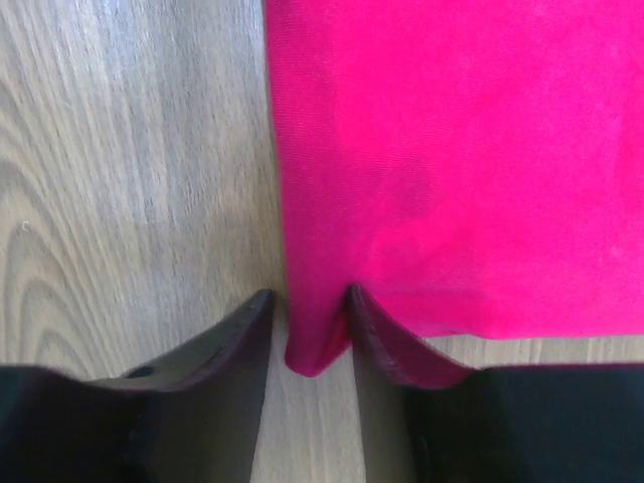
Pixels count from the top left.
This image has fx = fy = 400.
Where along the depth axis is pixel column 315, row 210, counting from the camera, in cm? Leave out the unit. 13.9
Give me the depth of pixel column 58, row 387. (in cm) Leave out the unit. 3.6
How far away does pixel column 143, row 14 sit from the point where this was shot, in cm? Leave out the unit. 12.1
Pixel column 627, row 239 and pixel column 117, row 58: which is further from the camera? pixel column 627, row 239
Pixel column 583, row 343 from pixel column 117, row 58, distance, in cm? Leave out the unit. 21.6
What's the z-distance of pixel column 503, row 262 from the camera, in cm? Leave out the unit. 15.1
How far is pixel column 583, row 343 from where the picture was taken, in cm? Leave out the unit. 17.7
